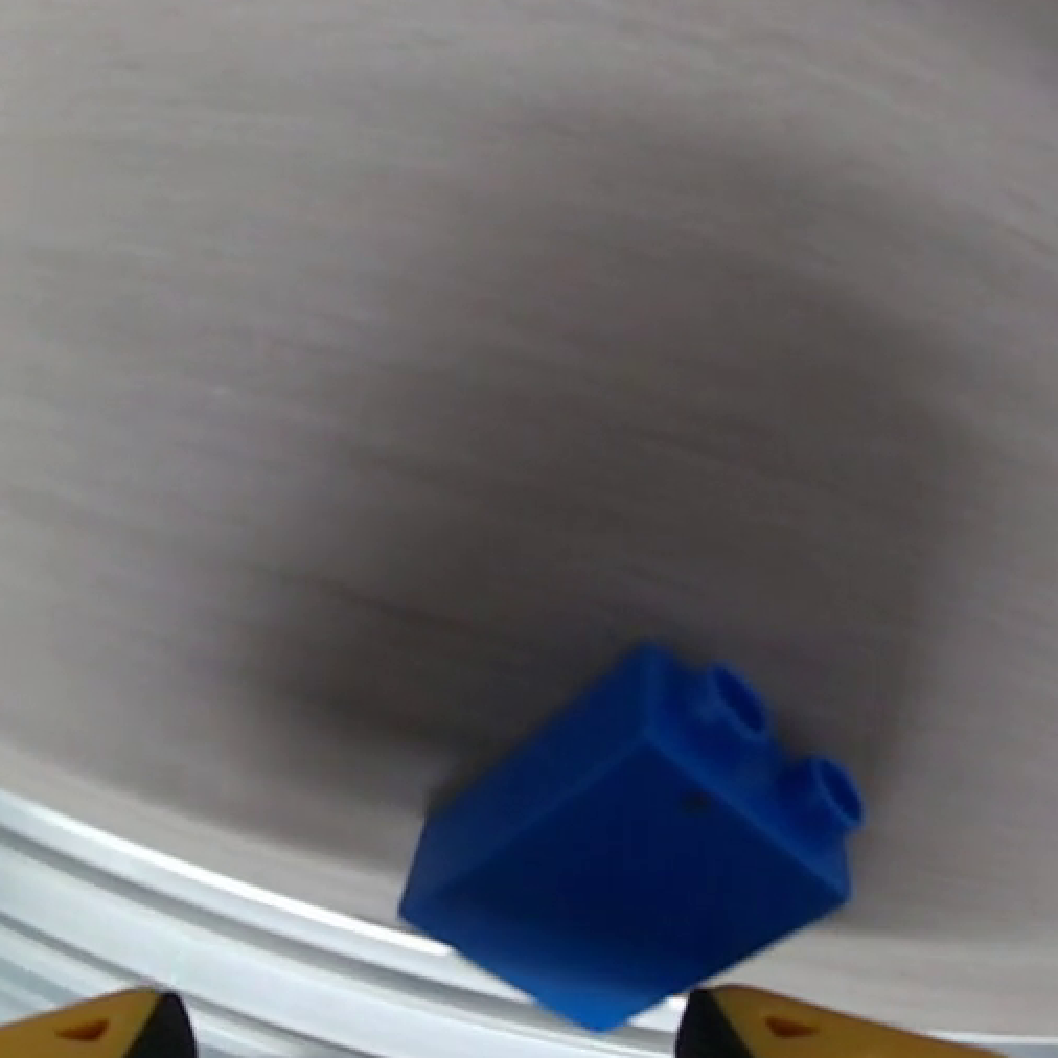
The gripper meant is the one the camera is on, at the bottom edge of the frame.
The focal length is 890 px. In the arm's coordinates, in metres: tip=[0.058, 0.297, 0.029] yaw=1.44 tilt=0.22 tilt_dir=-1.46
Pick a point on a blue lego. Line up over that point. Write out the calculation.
Blue lego: pixel (645, 845)
Where the gripper would land: (501, 901)
Gap right in the image ≈ 0.014 m
Gap up in the image ≈ 0.029 m
Image right, in the arm's axes = (cos(yaw), sin(yaw)) = (cos(1.44), sin(1.44)) = (0.130, 0.991)
Image up, in the arm's axes = (-sin(yaw), cos(yaw)) = (-0.991, 0.130)
Move = gap right · image right + gap up · image up = 0.014 · (0.130, 0.991) + 0.029 · (-0.991, 0.130) = (-0.027, 0.018) m
Goal = tip + move = (0.058, 0.297) + (-0.027, 0.018) = (0.031, 0.315) m
Length of the move = √((-0.027)² + 0.018²) = 0.032 m
Lined up already (within 0.02 m)? 0.032 ≥ 0.02, so no
